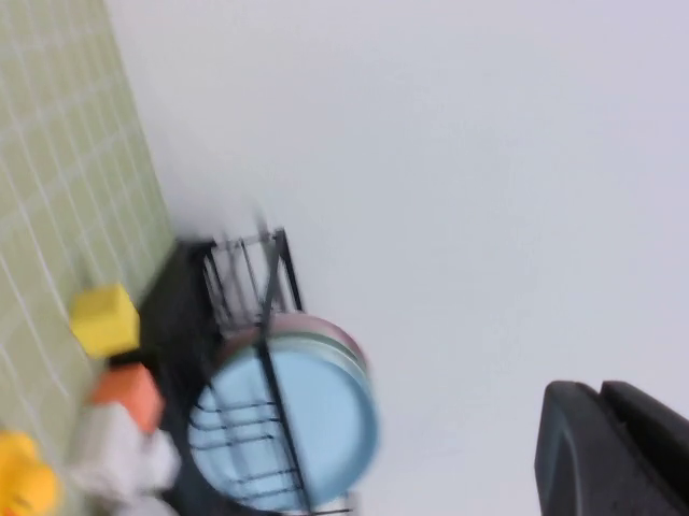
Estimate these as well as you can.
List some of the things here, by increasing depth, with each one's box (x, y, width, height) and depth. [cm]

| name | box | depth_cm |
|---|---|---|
| white plastic object | [69, 403, 75, 100] | 43.8 |
| yellow block | [70, 284, 70, 74] | 47.6 |
| orange block | [90, 363, 74, 71] | 49.0 |
| white plastic object | [139, 429, 42, 62] | 52.6 |
| light blue plate | [188, 334, 190, 177] | 66.5 |
| black dish rack | [113, 229, 243, 287] | 82.3 |

